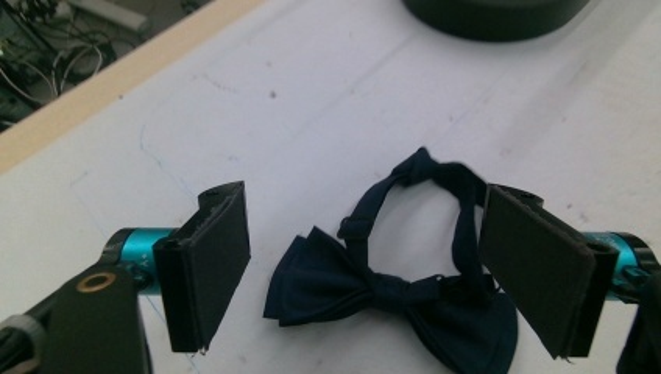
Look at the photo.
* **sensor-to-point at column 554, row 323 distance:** 2.9 inches.
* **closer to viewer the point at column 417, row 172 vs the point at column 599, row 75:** The point at column 417, row 172.
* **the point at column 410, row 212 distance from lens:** 7.8 inches.
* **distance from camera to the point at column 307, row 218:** 8.0 inches.
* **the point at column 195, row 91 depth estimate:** 10.3 inches.
